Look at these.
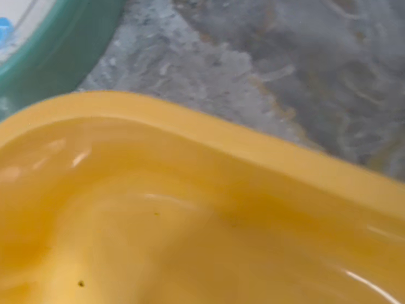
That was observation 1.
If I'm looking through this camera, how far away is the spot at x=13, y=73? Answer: ~11.5 cm
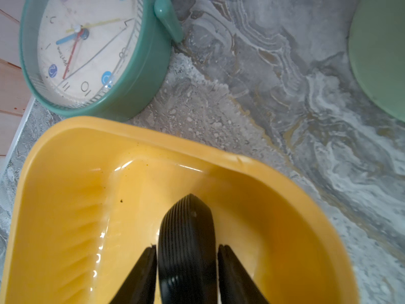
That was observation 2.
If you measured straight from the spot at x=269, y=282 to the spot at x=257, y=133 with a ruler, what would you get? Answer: ~9.4 cm
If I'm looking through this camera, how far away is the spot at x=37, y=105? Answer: ~17.5 cm
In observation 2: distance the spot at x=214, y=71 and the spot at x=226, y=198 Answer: ~9.1 cm
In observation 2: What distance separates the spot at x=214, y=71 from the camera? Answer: ~13.4 cm
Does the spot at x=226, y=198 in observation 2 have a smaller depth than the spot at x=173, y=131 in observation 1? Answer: No
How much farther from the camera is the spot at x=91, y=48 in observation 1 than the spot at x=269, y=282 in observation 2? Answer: 2.5 cm
